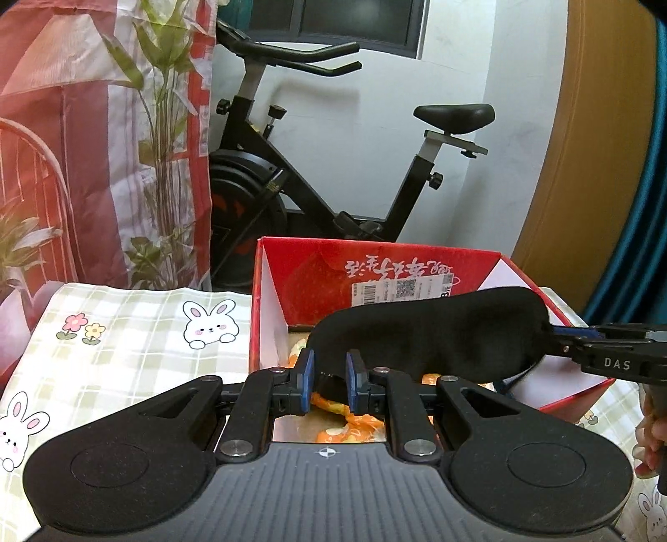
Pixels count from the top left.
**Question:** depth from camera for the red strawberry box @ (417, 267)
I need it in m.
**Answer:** 0.353 m

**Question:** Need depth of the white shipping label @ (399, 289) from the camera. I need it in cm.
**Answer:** 36.5 cm

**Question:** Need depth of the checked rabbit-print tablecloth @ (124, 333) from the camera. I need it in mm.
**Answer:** 331 mm

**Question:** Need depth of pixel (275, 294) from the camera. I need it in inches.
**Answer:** 12.7 in

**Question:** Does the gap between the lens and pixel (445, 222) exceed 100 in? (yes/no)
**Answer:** no

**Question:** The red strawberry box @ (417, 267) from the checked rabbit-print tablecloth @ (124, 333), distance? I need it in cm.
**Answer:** 37.1 cm

